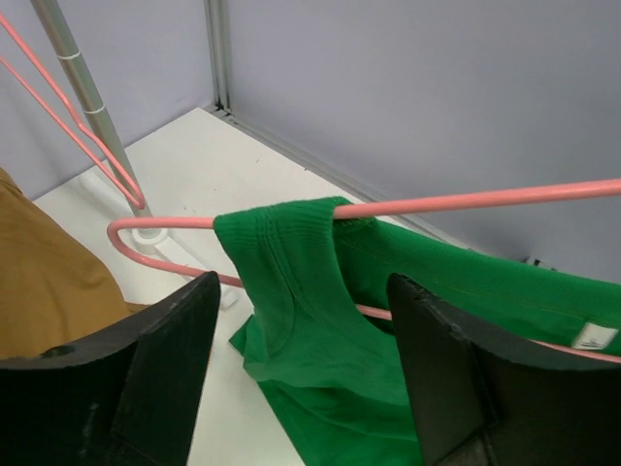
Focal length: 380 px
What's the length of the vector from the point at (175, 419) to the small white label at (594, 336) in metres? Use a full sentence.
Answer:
The actual distance between the point at (175, 419) and the small white label at (594, 336) is close to 0.164 metres.
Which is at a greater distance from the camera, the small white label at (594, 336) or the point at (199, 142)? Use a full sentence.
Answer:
Between the point at (199, 142) and the small white label at (594, 336), the one that lies farther from the camera is the point at (199, 142).
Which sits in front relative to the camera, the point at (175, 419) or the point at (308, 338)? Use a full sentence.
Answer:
From the camera's viewpoint, the closer of the point at (175, 419) and the point at (308, 338) is the point at (175, 419).
